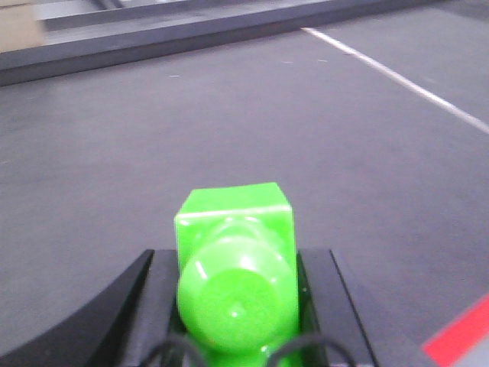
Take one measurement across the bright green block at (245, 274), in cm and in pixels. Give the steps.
Physical span ≈ 2.8 cm
Edge pixels: (179, 277), (297, 273)
Span in pixels = √((297 - 179)² + (277 - 273)²) = 118 px
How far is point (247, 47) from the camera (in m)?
1.088
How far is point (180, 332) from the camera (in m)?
0.092
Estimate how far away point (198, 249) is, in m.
0.096
